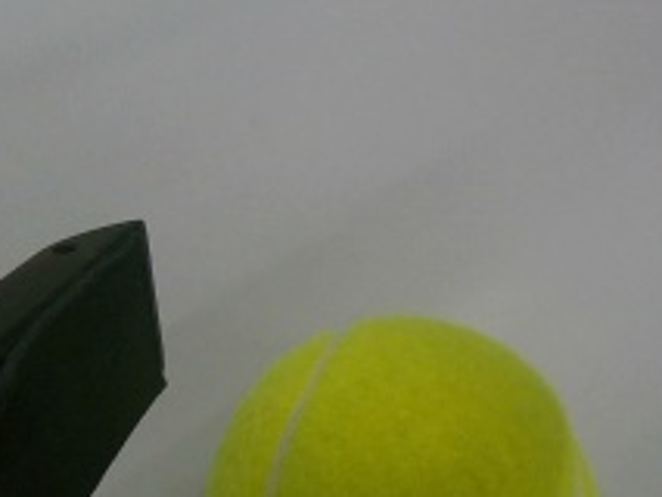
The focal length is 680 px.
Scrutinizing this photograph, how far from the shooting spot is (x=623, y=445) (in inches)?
6.46

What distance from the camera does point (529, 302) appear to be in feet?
0.58

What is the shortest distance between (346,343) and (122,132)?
101 mm

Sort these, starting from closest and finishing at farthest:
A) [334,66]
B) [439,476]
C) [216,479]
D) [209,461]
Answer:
[439,476]
[216,479]
[209,461]
[334,66]

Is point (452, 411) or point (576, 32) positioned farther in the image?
point (576, 32)

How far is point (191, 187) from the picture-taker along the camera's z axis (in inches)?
6.99

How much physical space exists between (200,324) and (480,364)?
0.260 ft

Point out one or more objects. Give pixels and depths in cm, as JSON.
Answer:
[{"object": "yellow ball", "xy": [402, 470], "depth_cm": 9.1}]

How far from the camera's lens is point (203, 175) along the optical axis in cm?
18.0

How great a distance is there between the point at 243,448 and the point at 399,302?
0.244ft

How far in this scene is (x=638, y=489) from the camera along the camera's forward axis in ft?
0.52

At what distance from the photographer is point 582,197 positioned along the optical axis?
0.644ft

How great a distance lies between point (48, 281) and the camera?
0.256 ft

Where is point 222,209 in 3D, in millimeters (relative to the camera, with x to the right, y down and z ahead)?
(-27, -10, 176)

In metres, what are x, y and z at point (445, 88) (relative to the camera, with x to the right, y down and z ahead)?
(0.036, -0.050, 0.206)

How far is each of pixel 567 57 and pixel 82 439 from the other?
0.20m

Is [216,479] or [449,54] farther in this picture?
[449,54]

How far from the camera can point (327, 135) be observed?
0.19m
